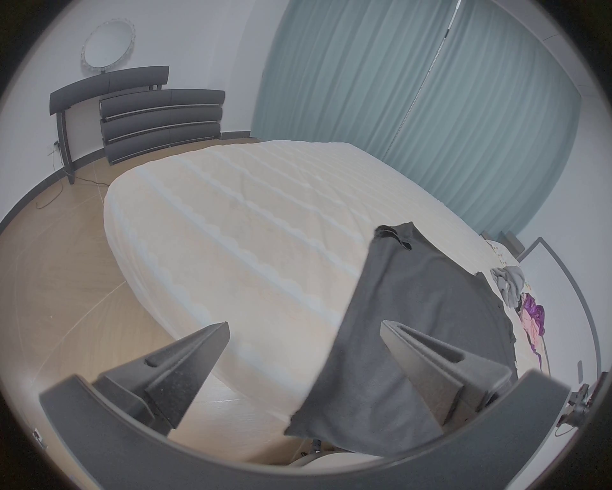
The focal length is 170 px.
which one is more distant point (x=345, y=234) or point (x=191, y=304)
Use a full sentence.
Between point (x=345, y=234) and point (x=191, y=304), the object deeper in the scene is point (x=345, y=234).
What's the 3D distance point (x=267, y=390) to point (x=345, y=234) in inches? No need to be exact. Use a full sentence.
The distance separating point (x=267, y=390) and point (x=345, y=234) is roughly 9 inches.
Point (x=414, y=171) — depth in inches? No need to be exact. Use a full sentence.
Point (x=414, y=171) sits 51 inches from the camera.
Work out how far point (x=263, y=297) is from the camera's viewpoint. (Unit: inches) No need to be exact. Use a full sentence.
Relative to the camera, point (x=263, y=297) sits at a depth of 6 inches.
Depth comparison between point (x=299, y=388) and point (x=328, y=115): which is farther? Use a full sentence.
Of point (x=299, y=388) and point (x=328, y=115), the one with the larger depth is point (x=328, y=115).
Find the real distance, not the image one, between point (x=414, y=171) and point (x=263, y=297). (Unit: inches) No need to be exact. Tell me briefly.
Straight-line distance, point (x=414, y=171) to point (x=263, y=297): 68 inches.
